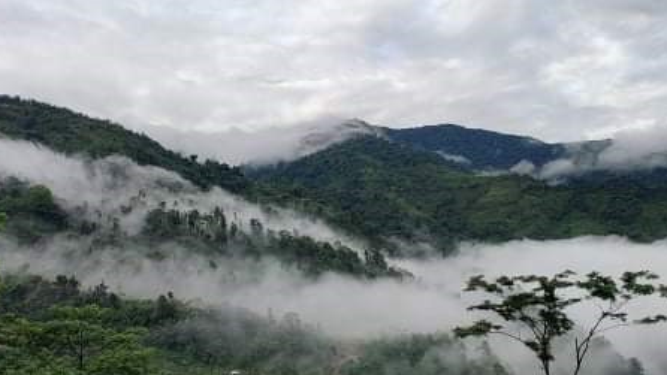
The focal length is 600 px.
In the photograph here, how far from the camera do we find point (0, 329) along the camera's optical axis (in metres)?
13.2

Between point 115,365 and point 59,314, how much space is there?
2400mm

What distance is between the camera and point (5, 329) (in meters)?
13.1

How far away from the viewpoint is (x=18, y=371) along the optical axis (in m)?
14.4

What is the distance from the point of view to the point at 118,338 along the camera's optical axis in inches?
584

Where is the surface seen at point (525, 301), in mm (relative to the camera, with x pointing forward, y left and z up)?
(18444, -5655, -3398)

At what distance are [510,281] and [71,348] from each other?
1248cm

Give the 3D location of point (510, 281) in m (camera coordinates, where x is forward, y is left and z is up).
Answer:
(18.16, -5.14, -2.78)

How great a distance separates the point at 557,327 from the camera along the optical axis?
1845 centimetres

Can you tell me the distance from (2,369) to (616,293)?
16.7 meters

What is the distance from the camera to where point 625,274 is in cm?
1766

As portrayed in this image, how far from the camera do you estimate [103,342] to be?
583 inches

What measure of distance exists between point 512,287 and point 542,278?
1014 millimetres

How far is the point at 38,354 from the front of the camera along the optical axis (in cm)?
1418

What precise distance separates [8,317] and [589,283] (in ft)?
52.8

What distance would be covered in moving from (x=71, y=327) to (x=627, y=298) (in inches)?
580

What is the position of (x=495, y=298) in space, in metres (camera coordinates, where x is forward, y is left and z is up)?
(22.85, -5.94, -4.12)

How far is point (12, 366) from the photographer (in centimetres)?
1506
